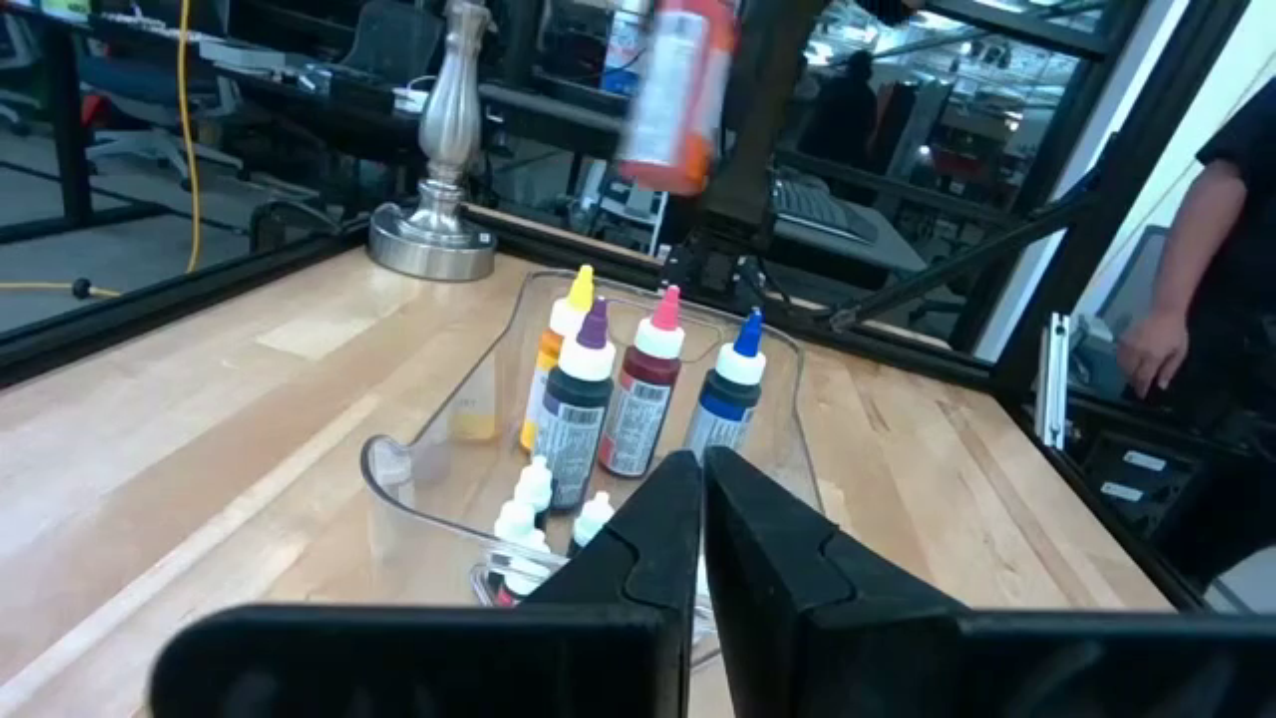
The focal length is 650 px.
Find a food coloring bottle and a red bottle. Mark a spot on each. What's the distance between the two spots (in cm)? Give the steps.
Food coloring bottle: pixel (579, 387), depth ~ 33.3 cm
Red bottle: pixel (652, 365), depth ~ 37.6 cm
Difference across the image ~ 4.0 cm
Depth difference = 37.6 - 33.3 = 4.3 cm
Straight-line distance = sqrt(difference across the image**2 + depth difference**2) = sqrt(4.0**2 + 4.3**2) = 5.9 cm
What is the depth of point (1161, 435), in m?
0.61
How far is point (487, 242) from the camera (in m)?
0.68
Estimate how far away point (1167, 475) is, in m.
0.60
